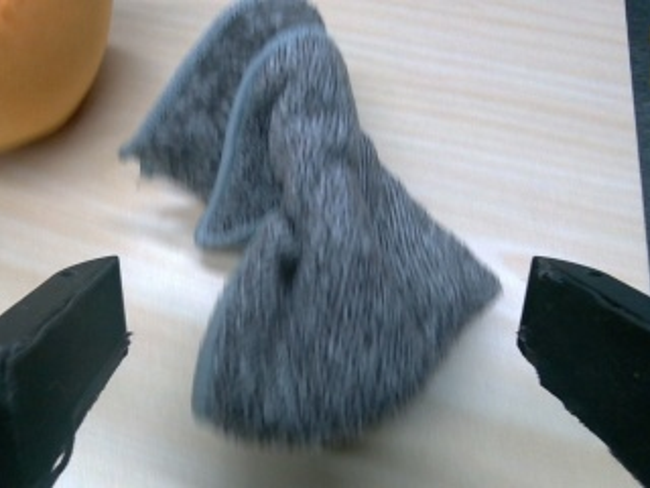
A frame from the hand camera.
The point at x=451, y=100 appears at a camera distance of 0.236 metres.
Weighing the point at x=141, y=204 against the point at x=74, y=407 for camera distance, the nearer is the point at x=74, y=407.
The distance between the camera and the point at x=502, y=273 comes out to 0.188 metres.
